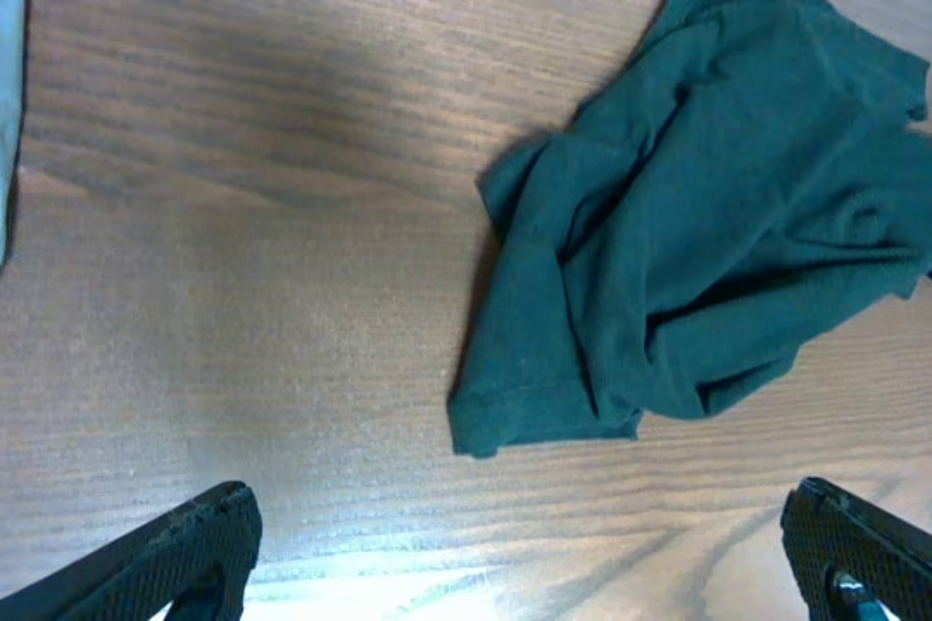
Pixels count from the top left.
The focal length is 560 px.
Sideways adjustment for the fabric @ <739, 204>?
Right 5.6 inches

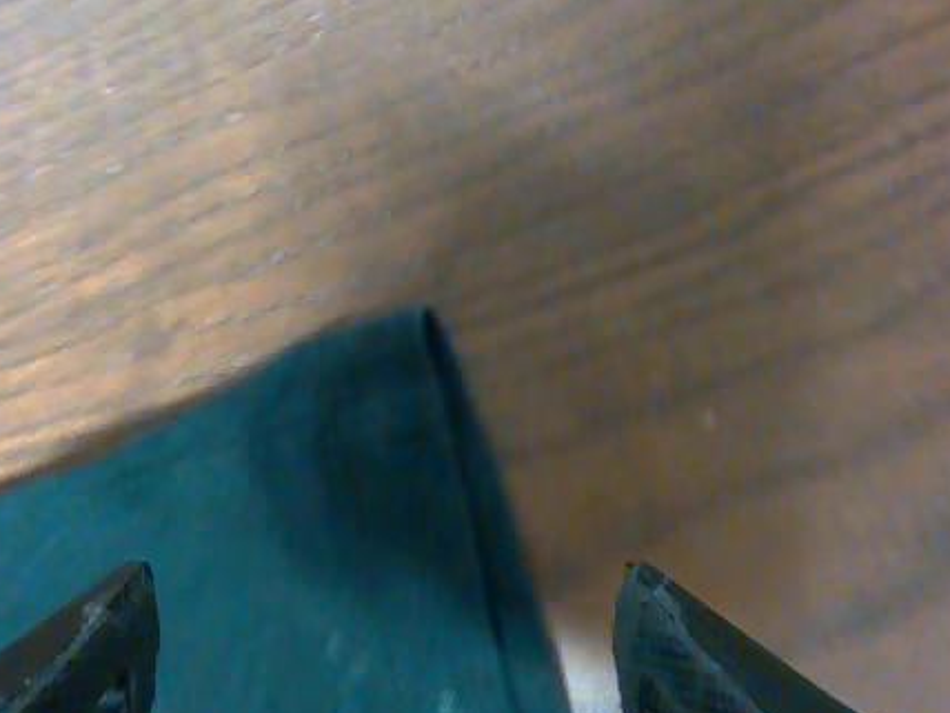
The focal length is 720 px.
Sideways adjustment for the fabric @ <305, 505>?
Left 0.6 inches

